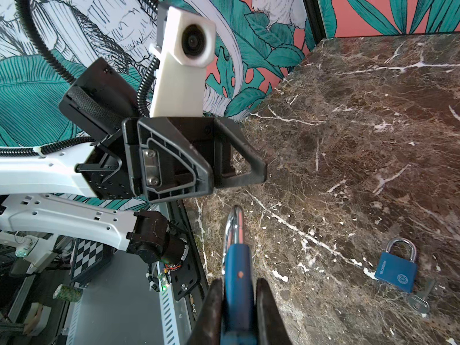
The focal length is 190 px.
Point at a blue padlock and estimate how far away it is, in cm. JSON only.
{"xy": [397, 271], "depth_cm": 24.6}
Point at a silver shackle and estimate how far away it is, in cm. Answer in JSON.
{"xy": [395, 240], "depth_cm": 26.8}
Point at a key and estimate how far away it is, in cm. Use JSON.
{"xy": [418, 302], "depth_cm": 23.1}
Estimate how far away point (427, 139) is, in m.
0.320
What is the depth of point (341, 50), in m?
0.580
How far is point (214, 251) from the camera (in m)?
0.445
